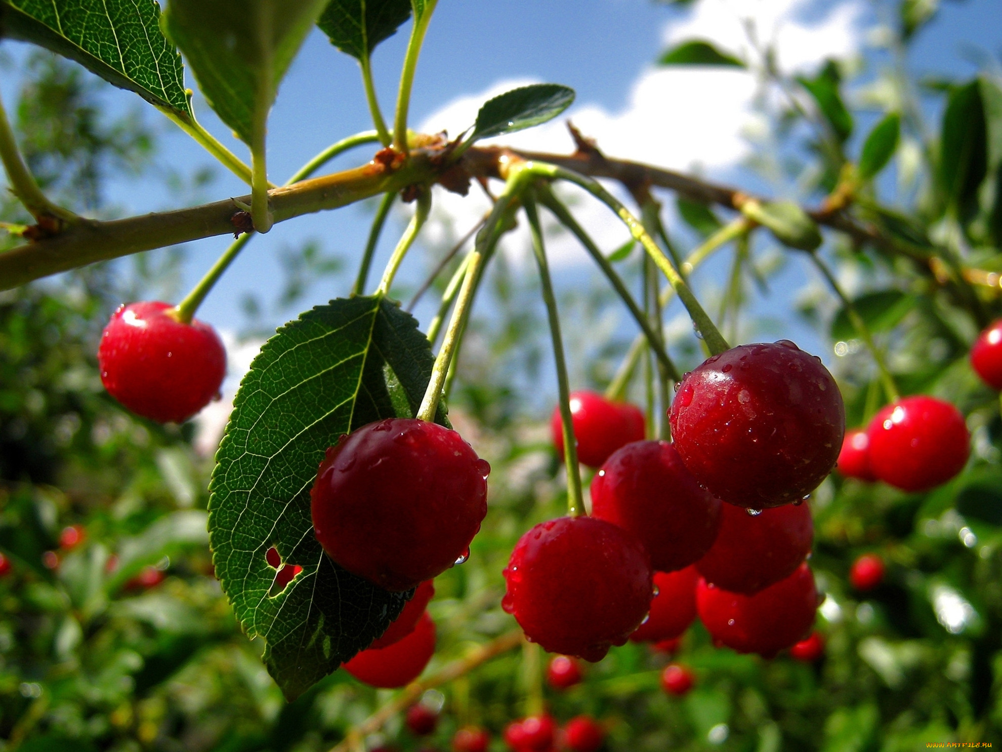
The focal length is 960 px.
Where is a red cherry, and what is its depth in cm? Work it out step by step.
Location: (399, 501)
Edges: (319, 541), (483, 460)
Size in the image = √((483 − 319)² + (541 − 460)²) = 183 px
Physical size ≈ 1.9 cm
Depth = focal length × physical size ÷ size in the image = 960 × 1.9 ÷ 183 = 10.0 cm
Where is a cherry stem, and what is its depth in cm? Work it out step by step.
Location: (561, 368)
Edges: (528, 197), (579, 512)
Size in the image = √((579 − 528)² + (512 − 197)²) = 319 px
Physical size ≈ 4.3 cm
Depth = focal length × physical size ÷ size in the image = 960 × 4.3 ÷ 319 = 12.9 cm
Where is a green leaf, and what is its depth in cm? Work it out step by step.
Location: (284, 471)
Edges: (287, 697), (341, 300)
Size in the image = √((341 − 287)² + (697 − 300)²) = 401 px
Physical size ≈ 4.6 cm
Depth = focal length × physical size ÷ size in the image = 960 × 4.6 ÷ 401 = 11.0 cm
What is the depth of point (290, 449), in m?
0.111
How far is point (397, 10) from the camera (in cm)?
13.0
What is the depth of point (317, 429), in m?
0.113
